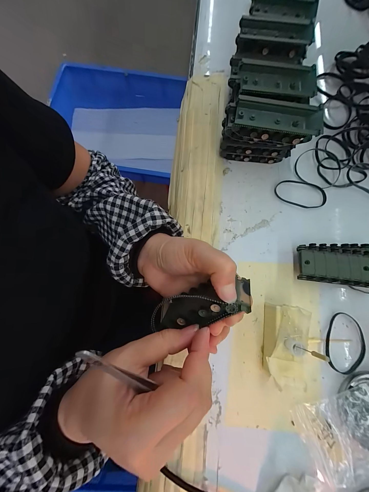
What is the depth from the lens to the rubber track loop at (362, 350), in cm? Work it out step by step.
Edge pixels: (345, 312), (345, 375)
Physical size parallel to the image plane ≈ 7.8 cm
Size in the image = 375 − 312 = 63 px
Focal length ≈ 190 px
Depth = focal length × physical size ÷ size in the image = 190 × 7.8 ÷ 63 = 23.5 cm
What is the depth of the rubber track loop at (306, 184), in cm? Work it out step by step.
Edge pixels: (275, 186), (326, 201)
Physical size parallel to the image plane ≈ 7.8 cm
Size in the image = √((326 − 275)² + (201 − 186)²) = 53 px
Depth = focal length × physical size ÷ size in the image = 190 × 7.8 ÷ 53 = 28.0 cm
